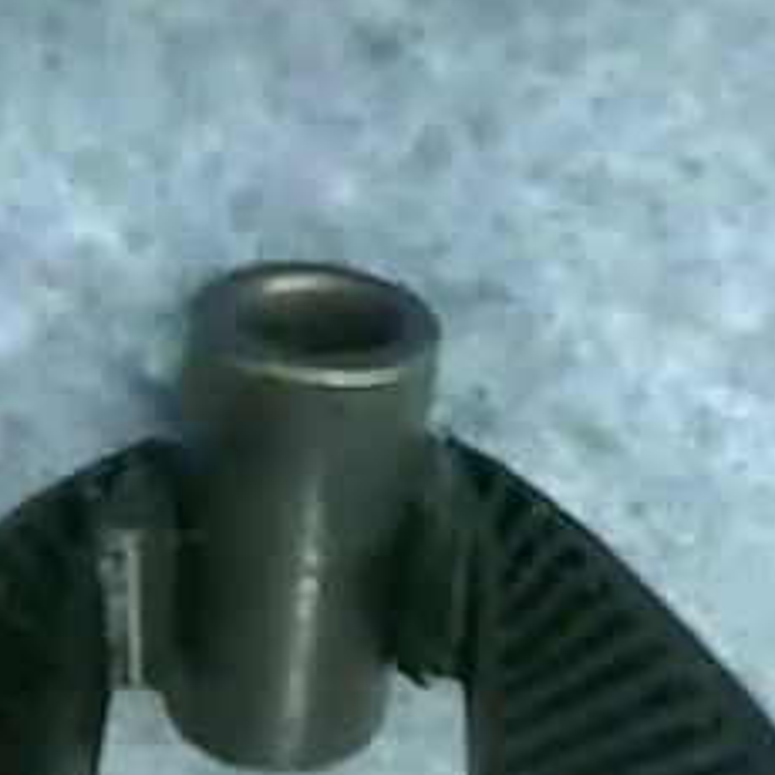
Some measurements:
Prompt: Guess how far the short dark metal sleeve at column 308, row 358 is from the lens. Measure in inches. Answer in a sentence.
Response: The camera sees the short dark metal sleeve at column 308, row 358 at a depth of 4.0 in.

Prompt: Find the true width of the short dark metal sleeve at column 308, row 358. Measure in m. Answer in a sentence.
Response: The real width of the short dark metal sleeve at column 308, row 358 is roughly 0.017 m.

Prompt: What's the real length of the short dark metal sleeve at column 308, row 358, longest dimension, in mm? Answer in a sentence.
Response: At its longest, the short dark metal sleeve at column 308, row 358 measures roughly 39 mm.

